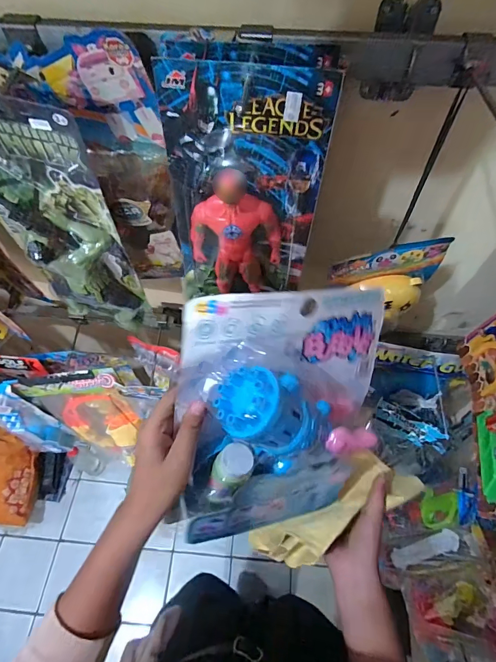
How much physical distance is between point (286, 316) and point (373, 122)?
0.28 m

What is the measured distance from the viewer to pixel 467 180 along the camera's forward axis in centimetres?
48.9

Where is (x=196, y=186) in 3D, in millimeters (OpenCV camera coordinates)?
(-51, -142, 357)

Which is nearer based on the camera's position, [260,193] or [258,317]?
[258,317]

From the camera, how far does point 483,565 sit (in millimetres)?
553

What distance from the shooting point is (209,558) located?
119.2 cm

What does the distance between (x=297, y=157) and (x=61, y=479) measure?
1.41 metres

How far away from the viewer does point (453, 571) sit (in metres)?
0.63

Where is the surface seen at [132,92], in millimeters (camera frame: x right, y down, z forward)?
(-109, -226, 344)

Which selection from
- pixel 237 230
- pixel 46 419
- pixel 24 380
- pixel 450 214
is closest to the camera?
pixel 237 230

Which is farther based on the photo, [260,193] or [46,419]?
[46,419]

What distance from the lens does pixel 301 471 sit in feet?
1.28

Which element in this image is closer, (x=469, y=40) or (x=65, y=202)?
(x=469, y=40)

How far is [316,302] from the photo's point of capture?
1.105 feet

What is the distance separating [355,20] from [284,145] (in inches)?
6.61

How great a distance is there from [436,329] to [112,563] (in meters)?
0.71

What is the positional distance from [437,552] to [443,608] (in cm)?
9.2

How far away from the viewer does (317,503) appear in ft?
1.45

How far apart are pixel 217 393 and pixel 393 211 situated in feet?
1.30

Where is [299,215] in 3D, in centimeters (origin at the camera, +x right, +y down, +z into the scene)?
(5.3, -11.9, 37.3)

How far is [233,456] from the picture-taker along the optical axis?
14.37 inches

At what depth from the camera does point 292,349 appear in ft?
1.14

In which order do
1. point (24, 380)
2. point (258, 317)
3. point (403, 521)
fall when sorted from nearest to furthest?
point (258, 317), point (24, 380), point (403, 521)
